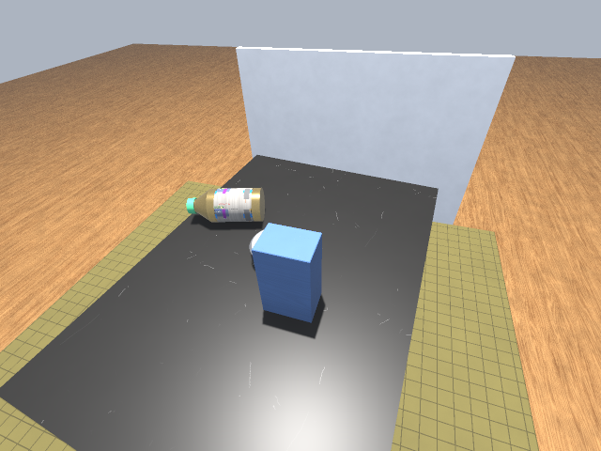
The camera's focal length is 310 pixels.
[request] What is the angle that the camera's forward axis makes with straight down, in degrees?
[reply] 49°
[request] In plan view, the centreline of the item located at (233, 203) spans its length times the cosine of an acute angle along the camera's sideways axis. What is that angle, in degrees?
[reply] 1°
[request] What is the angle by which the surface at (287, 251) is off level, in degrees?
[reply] 0°
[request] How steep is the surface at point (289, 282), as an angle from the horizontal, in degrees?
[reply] 90°
